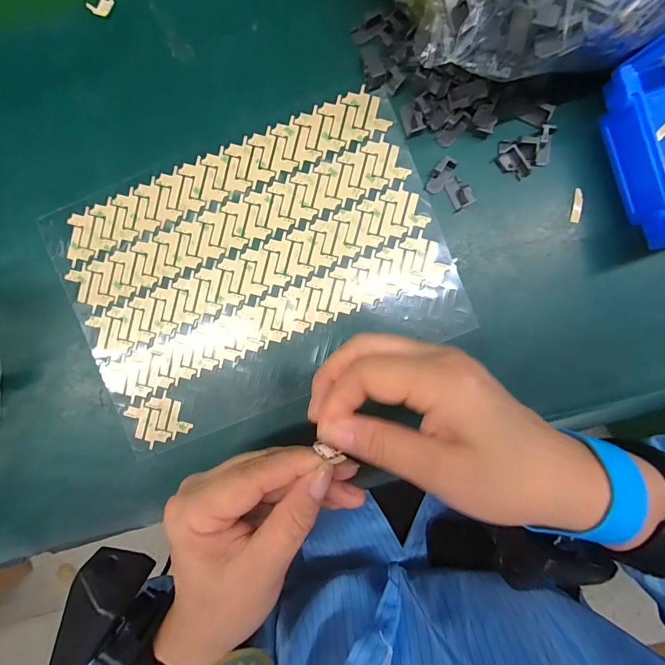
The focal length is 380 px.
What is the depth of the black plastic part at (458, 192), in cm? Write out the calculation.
Opposite edges: (451, 177), (466, 207)
Actual size ≈ 2.2 cm
Size in the image = √((466 - 451)² + (207 - 177)²) = 34 px
Distance = focal length × actual size / size in the image = 380 × 2.2 / 34 = 24.6 cm
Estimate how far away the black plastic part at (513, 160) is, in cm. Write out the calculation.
Opposite edges: (499, 142), (524, 178)
Actual size ≈ 2.7 cm
Size in the image = √((524 - 499)² + (178 - 142)²) = 44 px
Distance = focal length × actual size / size in the image = 380 × 2.7 / 44 = 23.3 cm
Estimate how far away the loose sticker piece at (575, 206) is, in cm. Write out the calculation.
Opposite edges: (580, 188), (574, 224)
Actual size ≈ 2.3 cm
Size in the image = √((580 - 574)² + (224 - 188)²) = 36 px
Distance = focal length × actual size / size in the image = 380 × 2.3 / 36 = 24.3 cm
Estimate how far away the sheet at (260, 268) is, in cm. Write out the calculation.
Opposite edges: (87, 342), (430, 205)
Actual size ≈ 24.5 cm
Size in the image = √((430 - 87)² + (342 - 205)²) = 369 px
Distance = focal length × actual size / size in the image = 380 × 24.5 / 369 = 25.2 cm
